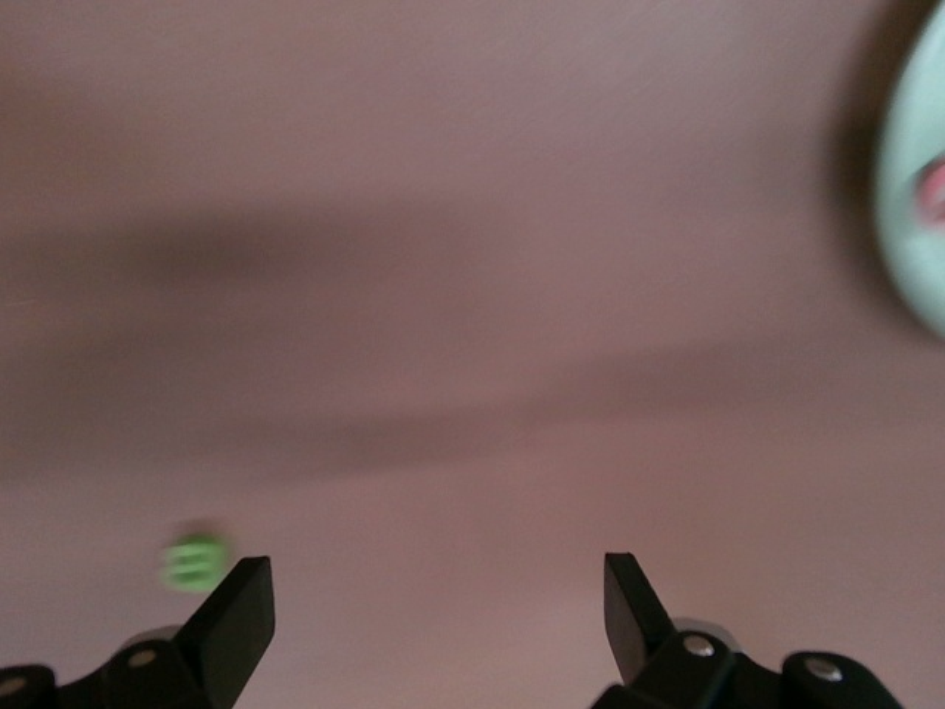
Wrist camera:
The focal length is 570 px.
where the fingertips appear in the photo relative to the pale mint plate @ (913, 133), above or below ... below
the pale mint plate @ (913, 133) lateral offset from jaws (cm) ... right by 18.8
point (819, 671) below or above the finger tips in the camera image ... below
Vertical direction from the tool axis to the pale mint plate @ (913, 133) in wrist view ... up
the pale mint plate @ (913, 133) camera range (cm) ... 22.9
